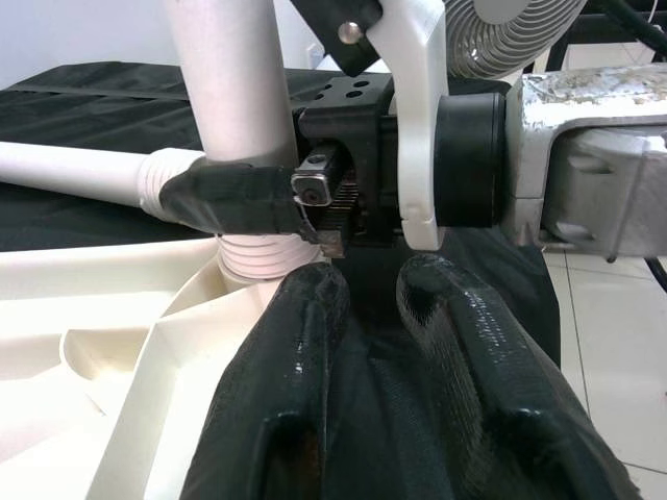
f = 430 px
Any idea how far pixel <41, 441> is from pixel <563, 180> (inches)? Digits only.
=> 7.9
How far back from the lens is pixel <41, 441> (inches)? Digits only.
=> 6.2
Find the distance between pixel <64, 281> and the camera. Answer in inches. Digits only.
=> 8.6
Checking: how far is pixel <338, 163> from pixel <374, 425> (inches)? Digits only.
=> 4.2
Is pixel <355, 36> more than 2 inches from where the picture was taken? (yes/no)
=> yes
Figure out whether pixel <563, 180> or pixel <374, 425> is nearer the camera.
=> pixel <563, 180>
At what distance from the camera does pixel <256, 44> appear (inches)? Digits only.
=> 5.3
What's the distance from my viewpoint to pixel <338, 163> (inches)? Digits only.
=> 5.2
